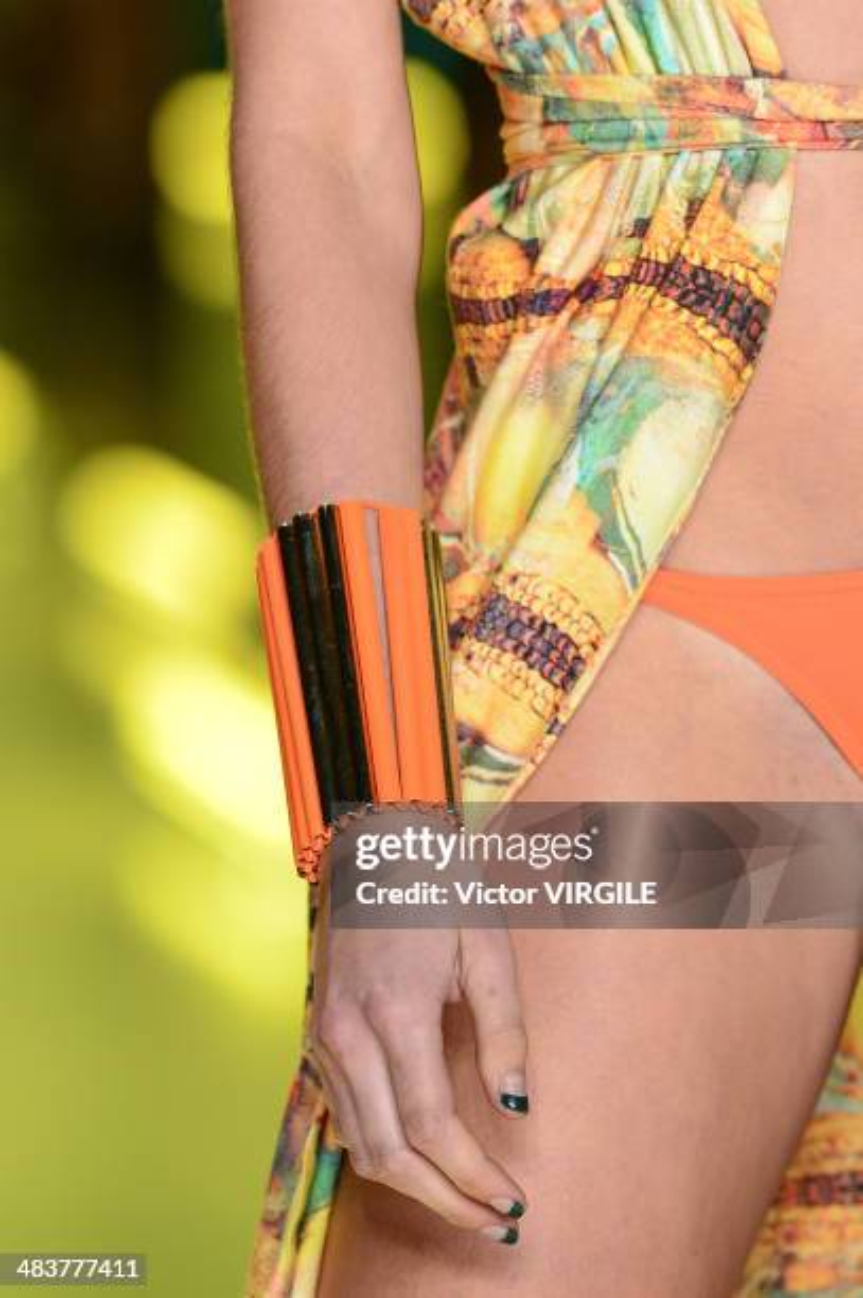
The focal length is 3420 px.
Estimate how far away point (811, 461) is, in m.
1.419
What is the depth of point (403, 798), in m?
1.323
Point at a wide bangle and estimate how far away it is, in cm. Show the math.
Pixel: (359, 667)
Edges: (316, 879), (350, 501)
Span in pixels = sqrt((350 - 316)^2 + (879 - 501)^2) = 380 px
True span: about 15.0 cm
Depth = focal length * true span / span in pixels = 3420 * 15.0 / 380 = 135.0 cm
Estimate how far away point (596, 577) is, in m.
1.388
